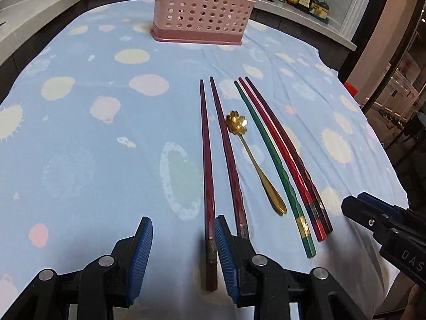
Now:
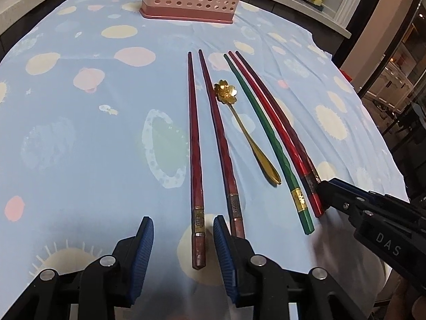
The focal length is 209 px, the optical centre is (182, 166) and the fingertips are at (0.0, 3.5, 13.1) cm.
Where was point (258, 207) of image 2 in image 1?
[265, 234]
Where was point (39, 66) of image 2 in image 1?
[54, 91]
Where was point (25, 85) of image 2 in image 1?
[41, 110]
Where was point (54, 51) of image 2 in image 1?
[68, 75]
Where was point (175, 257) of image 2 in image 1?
[190, 282]
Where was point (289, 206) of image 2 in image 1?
[293, 233]
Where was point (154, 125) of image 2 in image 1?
[170, 159]
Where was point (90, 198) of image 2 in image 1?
[112, 228]
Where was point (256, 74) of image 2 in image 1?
[265, 102]
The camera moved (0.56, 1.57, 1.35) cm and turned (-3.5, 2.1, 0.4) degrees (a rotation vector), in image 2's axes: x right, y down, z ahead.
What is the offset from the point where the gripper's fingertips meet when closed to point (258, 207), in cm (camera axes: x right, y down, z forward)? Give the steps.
In image 1: (265, 234)
Lens distortion: too large to triangulate
Estimated depth ≈ 14.7 cm
Right of the camera ≈ 5.7 cm
Down from the camera ≈ 3.0 cm
Offset = (right, down, depth) − fingertips = (5.7, 3.0, 14.7) − (0.0, 3.5, 13.1) = (5.7, -0.5, 1.6) cm
Is that point where the fingertips would close? no
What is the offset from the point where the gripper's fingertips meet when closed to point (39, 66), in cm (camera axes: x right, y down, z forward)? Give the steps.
In image 1: (54, 91)
Lens distortion: too large to triangulate
Estimated depth ≈ 19.1 cm
Right of the camera ≈ -17.6 cm
Down from the camera ≈ -12.3 cm
Offset = (right, down, depth) − fingertips = (-17.6, -12.3, 19.1) − (0.0, 3.5, 13.1) = (-17.6, -15.8, 6.0) cm
Is that point where the fingertips would close? no
